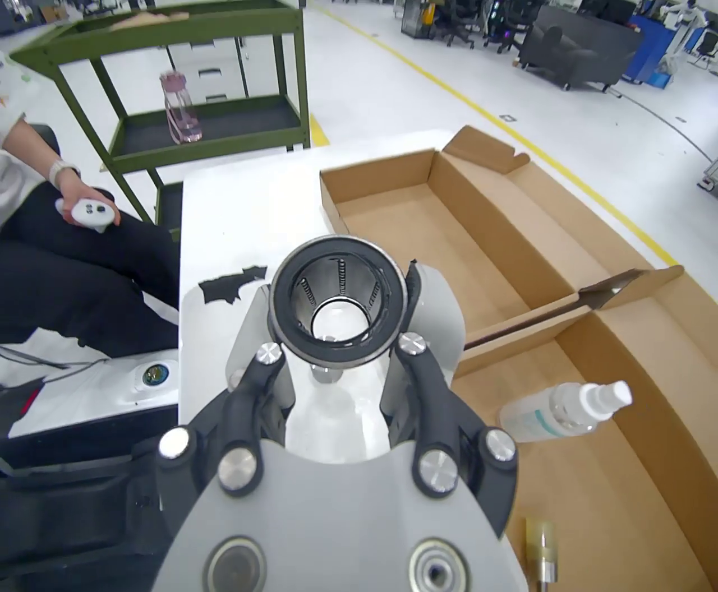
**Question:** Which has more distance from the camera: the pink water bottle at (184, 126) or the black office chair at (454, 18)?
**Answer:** black office chair

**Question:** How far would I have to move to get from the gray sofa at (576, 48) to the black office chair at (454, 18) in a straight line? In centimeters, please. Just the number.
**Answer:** 172.2

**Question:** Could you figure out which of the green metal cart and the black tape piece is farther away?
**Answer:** green metal cart

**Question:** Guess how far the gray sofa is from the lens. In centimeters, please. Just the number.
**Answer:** 228.0

